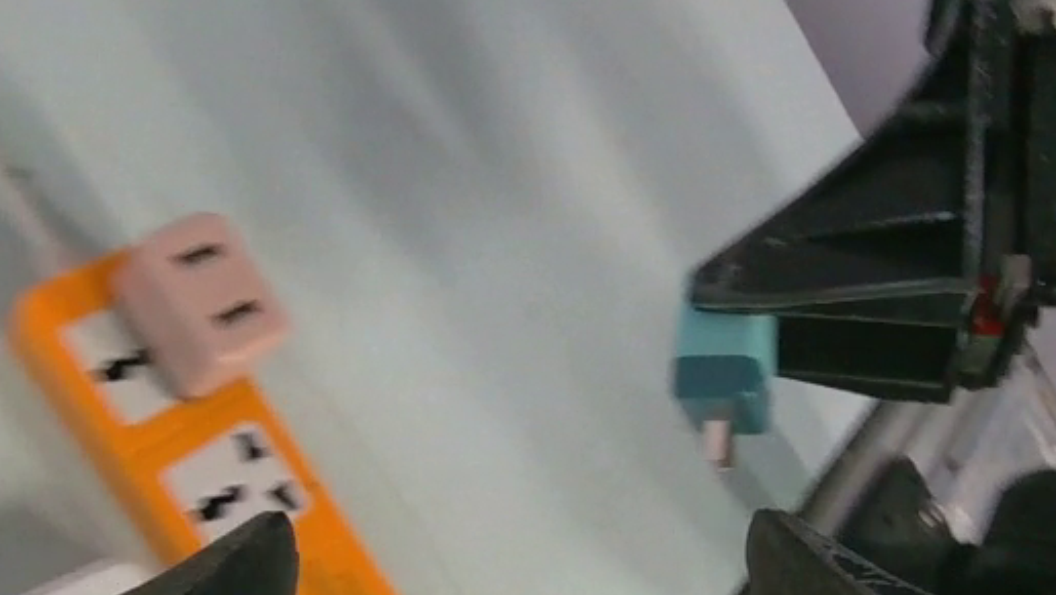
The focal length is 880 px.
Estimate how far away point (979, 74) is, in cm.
25.0
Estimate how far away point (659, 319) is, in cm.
44.1
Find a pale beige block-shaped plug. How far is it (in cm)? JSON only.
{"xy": [199, 306], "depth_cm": 23.0}
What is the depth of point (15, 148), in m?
0.282
